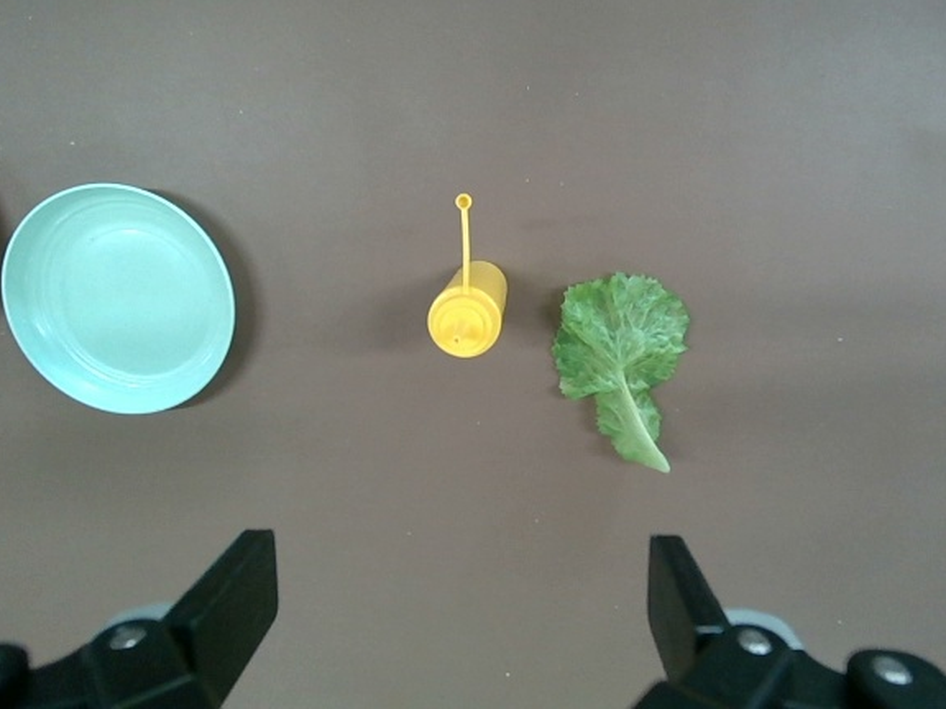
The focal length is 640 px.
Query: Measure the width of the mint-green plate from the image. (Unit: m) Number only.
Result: 0.196
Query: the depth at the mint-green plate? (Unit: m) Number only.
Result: 0.551
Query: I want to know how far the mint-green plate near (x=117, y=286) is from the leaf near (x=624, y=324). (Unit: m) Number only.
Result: 0.441
